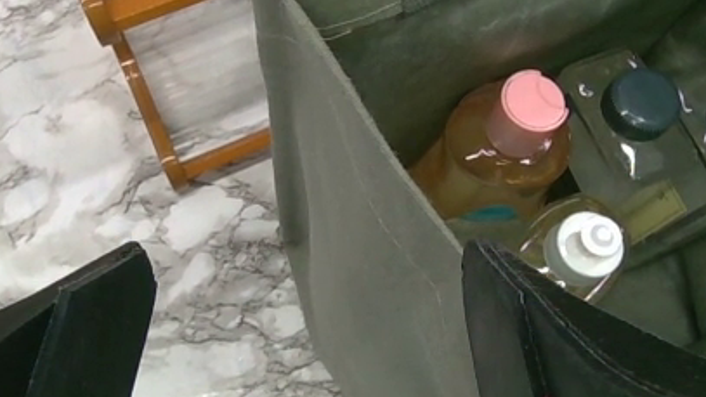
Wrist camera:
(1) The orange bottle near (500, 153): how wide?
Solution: Around 0.060 m, I'd say.
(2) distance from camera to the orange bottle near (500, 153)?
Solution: I'd say 0.322 m.
